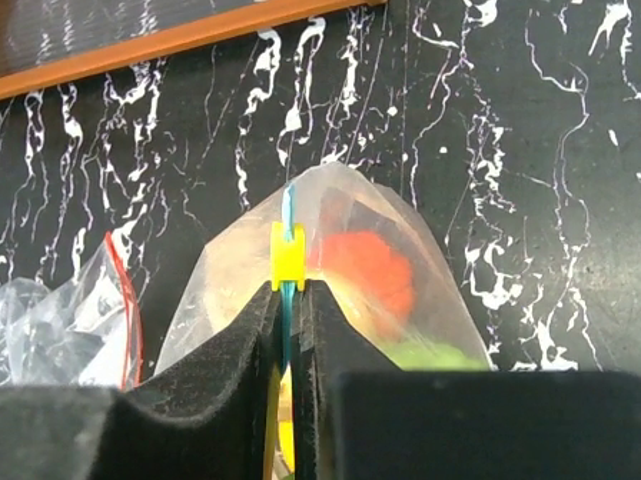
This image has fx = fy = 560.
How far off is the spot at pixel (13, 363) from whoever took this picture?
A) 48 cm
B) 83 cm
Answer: A
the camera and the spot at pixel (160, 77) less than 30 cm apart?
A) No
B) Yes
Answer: A
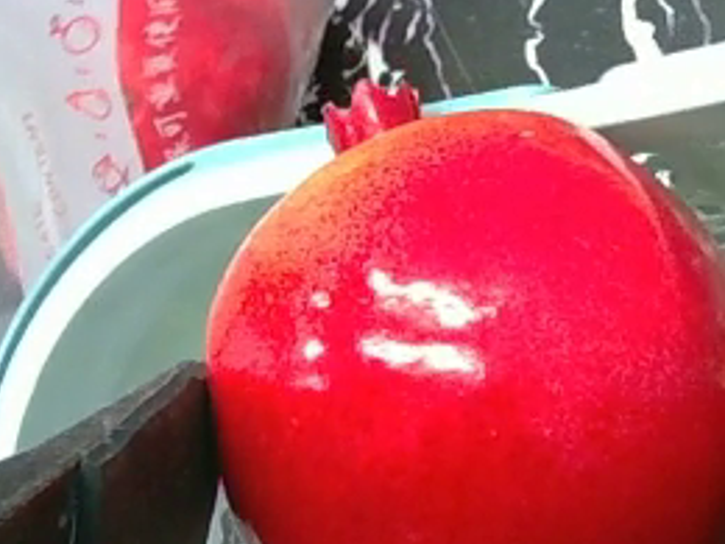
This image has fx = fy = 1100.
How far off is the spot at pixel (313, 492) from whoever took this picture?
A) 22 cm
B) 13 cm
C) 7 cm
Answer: B
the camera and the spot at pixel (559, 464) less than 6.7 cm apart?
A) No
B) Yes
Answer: A
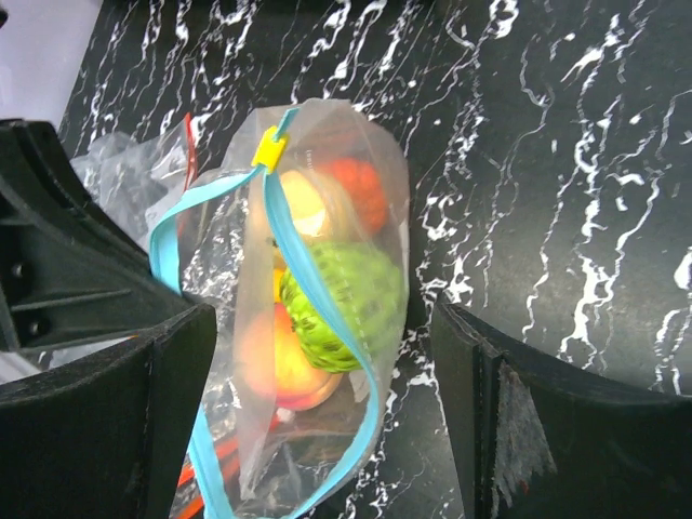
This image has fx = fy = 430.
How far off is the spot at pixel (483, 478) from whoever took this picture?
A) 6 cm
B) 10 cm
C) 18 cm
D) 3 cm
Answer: B
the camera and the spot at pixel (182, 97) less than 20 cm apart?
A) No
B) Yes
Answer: A
